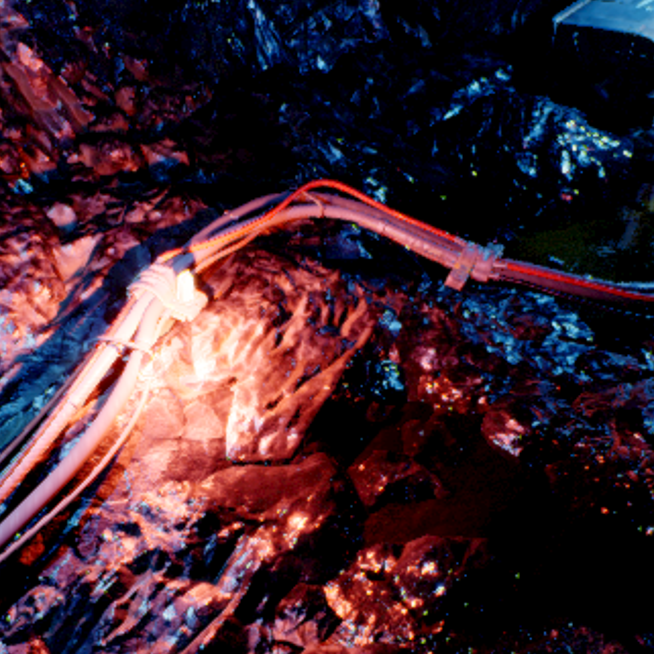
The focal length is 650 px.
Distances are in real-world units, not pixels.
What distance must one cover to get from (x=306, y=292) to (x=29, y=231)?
4.89ft

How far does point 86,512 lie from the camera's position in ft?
8.37

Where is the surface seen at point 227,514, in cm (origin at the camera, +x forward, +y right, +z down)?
(265, -43, 80)

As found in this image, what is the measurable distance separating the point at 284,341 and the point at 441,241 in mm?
1285

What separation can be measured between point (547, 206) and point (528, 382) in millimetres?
2119

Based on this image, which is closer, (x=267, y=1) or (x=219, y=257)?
(x=219, y=257)

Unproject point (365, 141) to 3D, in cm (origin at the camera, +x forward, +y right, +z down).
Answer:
(516, 25, -132)

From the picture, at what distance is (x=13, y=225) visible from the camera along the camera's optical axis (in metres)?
3.40

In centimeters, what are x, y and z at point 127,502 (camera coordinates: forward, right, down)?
(263, -86, 75)

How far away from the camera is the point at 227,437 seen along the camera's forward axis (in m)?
3.03

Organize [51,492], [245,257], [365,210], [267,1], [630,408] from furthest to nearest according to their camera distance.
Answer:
[267,1]
[365,210]
[245,257]
[630,408]
[51,492]

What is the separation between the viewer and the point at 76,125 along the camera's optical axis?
4170 millimetres

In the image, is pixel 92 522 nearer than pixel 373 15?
Yes

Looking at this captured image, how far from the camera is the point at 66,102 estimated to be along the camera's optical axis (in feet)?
13.5

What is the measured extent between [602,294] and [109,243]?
2758 mm

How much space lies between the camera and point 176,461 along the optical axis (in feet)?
9.34

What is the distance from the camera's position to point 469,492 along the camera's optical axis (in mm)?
2889

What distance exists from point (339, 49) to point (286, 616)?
496 centimetres

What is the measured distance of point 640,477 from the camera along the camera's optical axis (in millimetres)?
2836

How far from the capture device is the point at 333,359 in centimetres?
346

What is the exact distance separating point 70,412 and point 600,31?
5428 millimetres

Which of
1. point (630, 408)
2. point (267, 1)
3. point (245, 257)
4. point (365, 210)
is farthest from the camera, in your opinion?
point (267, 1)

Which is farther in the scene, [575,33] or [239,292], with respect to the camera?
[575,33]
